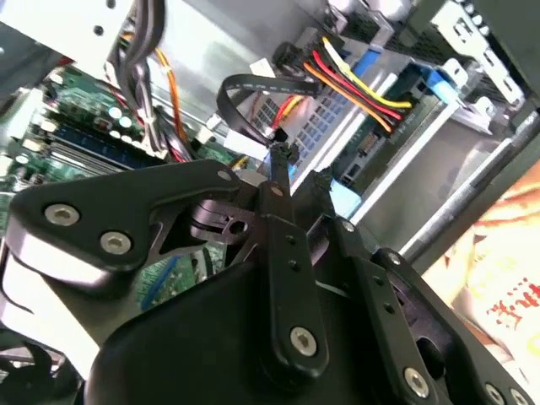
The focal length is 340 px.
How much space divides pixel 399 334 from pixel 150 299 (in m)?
0.332

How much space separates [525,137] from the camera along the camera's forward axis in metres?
0.186

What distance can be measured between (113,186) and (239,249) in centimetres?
4.6

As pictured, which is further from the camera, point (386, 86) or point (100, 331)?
point (386, 86)

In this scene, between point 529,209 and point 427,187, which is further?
point 529,209

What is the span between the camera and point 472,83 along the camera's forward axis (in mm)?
174

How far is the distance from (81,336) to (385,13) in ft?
0.623

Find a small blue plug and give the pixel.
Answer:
(292, 170)

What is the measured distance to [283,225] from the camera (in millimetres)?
95

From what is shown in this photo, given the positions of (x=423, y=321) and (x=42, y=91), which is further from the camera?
(x=42, y=91)

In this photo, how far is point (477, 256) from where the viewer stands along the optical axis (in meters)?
0.623

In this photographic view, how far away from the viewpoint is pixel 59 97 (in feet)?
0.803

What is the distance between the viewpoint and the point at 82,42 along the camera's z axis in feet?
0.370

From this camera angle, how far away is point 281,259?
82mm

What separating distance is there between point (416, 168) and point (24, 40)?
0.817 feet

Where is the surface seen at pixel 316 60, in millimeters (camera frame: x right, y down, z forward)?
(24, -69, 165)

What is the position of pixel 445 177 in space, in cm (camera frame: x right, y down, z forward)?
(12.3, -1.6, 23.0)

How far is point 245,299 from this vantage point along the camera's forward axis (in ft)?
0.247
